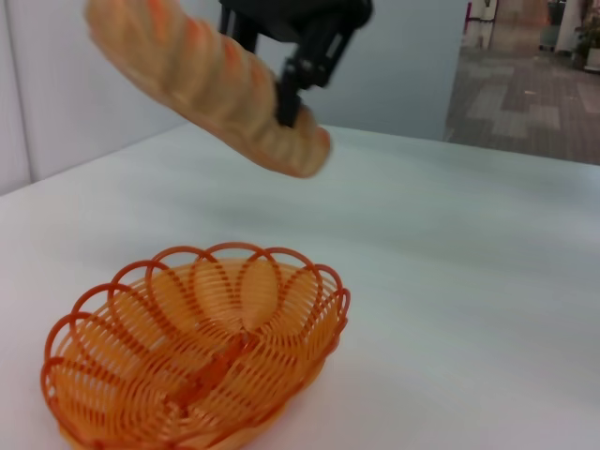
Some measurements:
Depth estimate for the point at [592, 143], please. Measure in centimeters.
292cm
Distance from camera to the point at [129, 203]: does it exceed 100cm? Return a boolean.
false
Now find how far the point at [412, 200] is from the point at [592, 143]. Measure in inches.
108in
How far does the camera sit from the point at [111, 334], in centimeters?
30cm
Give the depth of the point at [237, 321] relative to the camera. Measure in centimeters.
35cm
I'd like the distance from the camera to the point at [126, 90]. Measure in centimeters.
68cm
